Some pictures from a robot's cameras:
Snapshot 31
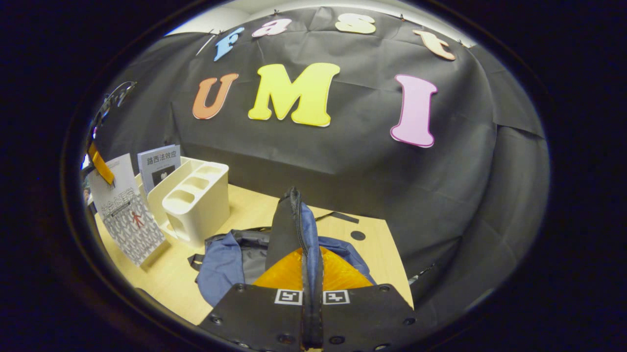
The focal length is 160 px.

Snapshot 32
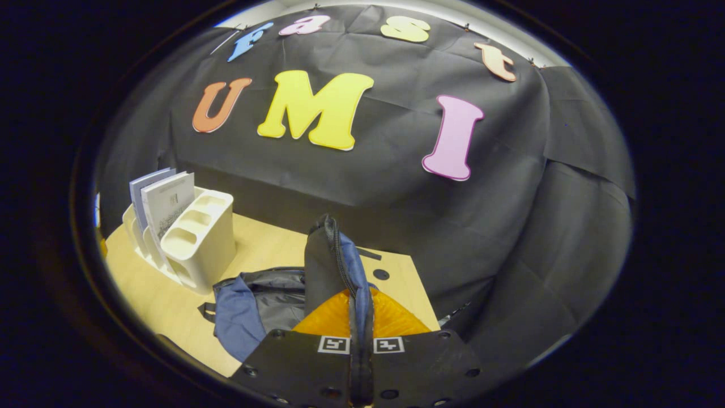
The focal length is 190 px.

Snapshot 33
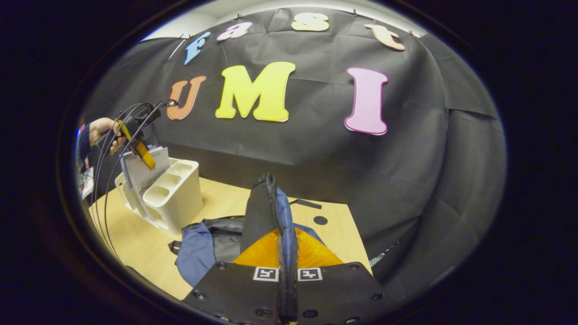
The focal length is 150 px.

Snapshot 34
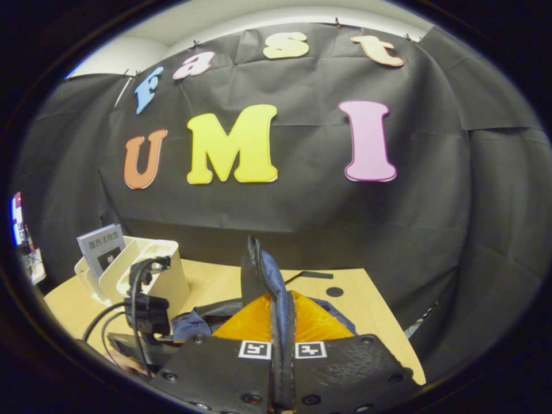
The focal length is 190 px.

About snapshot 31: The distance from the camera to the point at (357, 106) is 463 millimetres.
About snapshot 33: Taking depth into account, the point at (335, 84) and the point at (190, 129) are 756 millimetres apart.
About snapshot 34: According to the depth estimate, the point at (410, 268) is 535 millimetres from the camera.
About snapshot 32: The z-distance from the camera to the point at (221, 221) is 352 millimetres.
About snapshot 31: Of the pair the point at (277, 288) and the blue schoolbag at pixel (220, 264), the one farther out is the blue schoolbag at pixel (220, 264).
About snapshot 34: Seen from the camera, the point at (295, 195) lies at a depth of 589 millimetres.
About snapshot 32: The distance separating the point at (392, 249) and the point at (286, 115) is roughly 682 millimetres.
